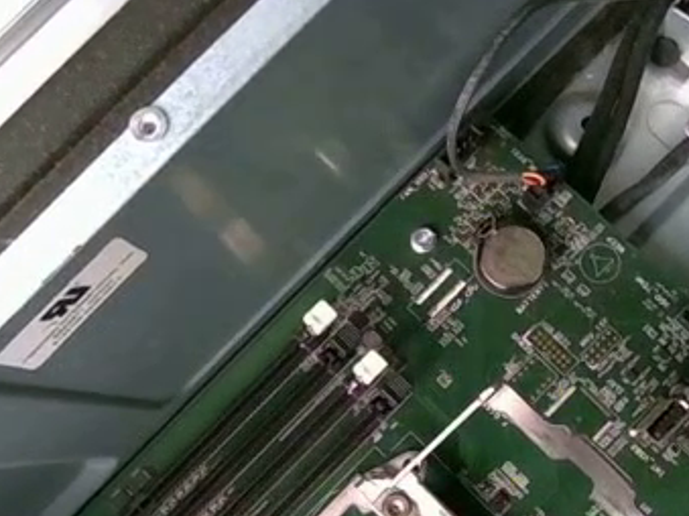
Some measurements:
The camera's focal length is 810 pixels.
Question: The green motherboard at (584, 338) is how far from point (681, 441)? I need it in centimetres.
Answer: About 4.3 cm

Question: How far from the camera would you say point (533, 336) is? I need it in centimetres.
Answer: About 24.3 cm

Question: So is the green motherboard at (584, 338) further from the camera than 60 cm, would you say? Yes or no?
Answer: No

